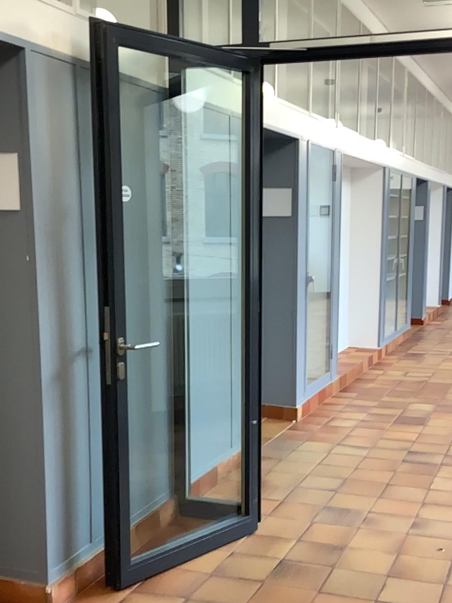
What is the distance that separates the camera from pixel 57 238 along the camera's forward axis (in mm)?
3266

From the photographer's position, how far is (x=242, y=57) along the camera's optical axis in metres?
3.77

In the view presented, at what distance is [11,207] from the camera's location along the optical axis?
3.23 meters

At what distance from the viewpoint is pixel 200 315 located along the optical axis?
4.37m

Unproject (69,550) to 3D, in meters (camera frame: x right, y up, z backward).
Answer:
(-0.65, -1.03, -3.38)

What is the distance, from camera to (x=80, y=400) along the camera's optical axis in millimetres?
3365

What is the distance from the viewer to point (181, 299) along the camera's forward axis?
4.23 metres

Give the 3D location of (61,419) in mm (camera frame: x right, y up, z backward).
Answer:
(-661, -477, -3321)

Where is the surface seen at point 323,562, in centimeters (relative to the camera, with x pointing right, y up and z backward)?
(44, -119, -365)

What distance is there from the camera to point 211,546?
3.82 m

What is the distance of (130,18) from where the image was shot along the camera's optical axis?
13.8ft

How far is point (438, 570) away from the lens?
354 cm

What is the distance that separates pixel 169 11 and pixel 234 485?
250 centimetres

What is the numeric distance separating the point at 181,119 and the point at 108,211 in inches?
42.0
